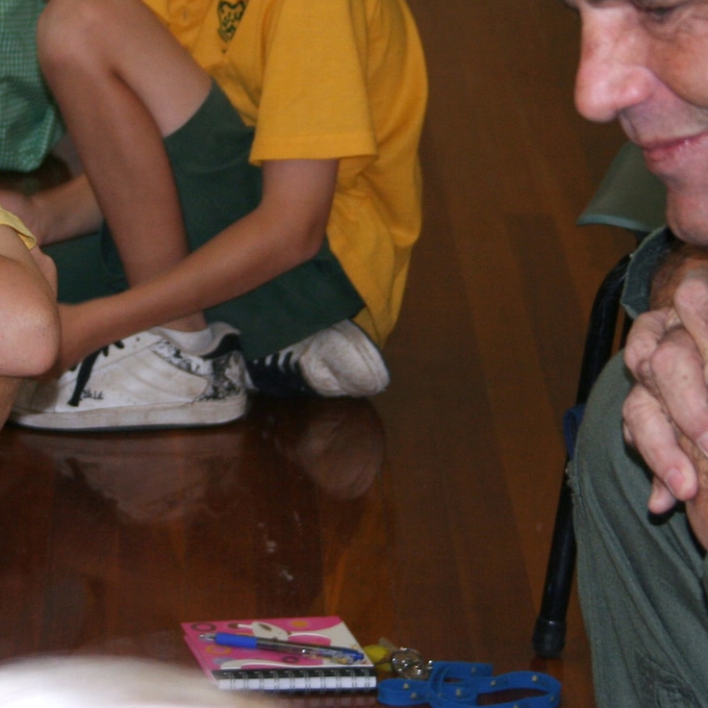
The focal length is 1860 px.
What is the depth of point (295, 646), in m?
2.014
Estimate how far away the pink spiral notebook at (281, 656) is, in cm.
197.5
